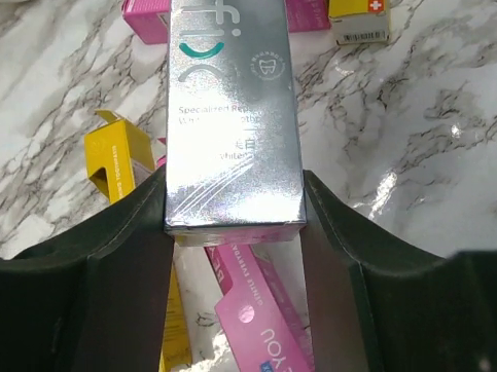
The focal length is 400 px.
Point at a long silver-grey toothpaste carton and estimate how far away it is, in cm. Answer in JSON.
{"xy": [233, 166], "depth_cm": 12.2}
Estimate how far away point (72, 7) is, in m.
0.394
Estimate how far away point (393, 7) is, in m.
0.293
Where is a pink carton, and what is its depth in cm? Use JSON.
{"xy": [262, 326], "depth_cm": 20.0}
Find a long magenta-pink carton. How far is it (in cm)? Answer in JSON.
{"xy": [146, 7], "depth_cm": 31.0}
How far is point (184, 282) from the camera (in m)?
0.257
